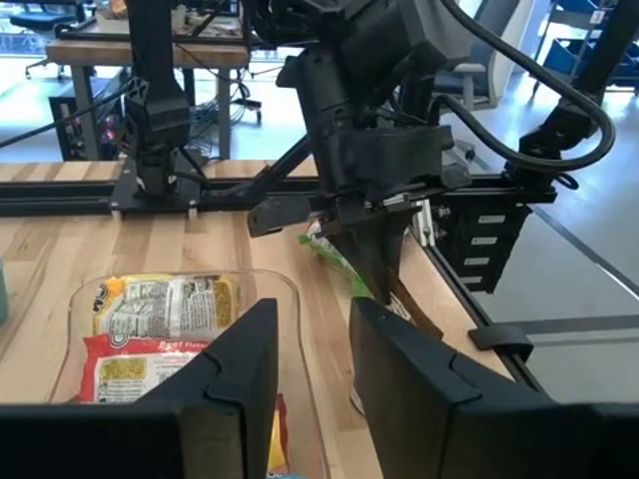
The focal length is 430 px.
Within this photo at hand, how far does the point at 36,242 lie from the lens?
52.4cm

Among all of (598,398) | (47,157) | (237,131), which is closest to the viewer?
(598,398)

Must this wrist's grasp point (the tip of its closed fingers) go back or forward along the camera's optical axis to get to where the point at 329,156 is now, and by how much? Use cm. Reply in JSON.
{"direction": "forward", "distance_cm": 22.0}

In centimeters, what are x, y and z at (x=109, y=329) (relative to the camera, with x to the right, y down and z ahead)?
(-15.3, 6.5, 29.9)

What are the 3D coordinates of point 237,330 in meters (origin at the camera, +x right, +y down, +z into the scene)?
(-0.016, 0.018, 0.082)

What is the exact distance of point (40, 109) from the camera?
131.39 inches

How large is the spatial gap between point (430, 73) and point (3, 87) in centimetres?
477.9

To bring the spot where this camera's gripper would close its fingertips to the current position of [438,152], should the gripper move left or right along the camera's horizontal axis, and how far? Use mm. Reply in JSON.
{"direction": "right", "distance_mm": 80}

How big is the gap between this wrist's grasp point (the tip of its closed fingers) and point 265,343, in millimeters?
33

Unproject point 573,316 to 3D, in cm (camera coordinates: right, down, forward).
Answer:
(105.2, 32.1, 188.6)

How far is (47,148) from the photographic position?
2725 millimetres

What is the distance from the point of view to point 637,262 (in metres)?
2.304

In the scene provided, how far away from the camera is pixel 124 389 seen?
0.279 meters

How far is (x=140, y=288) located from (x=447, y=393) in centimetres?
28.8

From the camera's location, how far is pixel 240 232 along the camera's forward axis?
1.948ft

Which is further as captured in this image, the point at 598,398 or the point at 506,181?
the point at 598,398

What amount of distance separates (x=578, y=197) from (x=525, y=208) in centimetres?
257.6

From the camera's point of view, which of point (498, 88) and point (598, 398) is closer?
point (598, 398)

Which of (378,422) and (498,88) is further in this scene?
(498,88)

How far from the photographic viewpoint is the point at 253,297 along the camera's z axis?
0.482m

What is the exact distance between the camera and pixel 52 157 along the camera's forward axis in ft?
8.477

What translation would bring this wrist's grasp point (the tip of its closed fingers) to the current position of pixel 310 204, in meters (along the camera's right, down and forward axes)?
(-0.008, -0.047, 0.221)

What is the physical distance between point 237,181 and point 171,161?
0.116m

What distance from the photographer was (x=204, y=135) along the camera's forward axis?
9.318ft

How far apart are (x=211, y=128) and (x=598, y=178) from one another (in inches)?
107.95

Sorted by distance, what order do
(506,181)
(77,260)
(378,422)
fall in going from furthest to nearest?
1. (506,181)
2. (77,260)
3. (378,422)

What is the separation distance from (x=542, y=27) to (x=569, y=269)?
305.8 cm
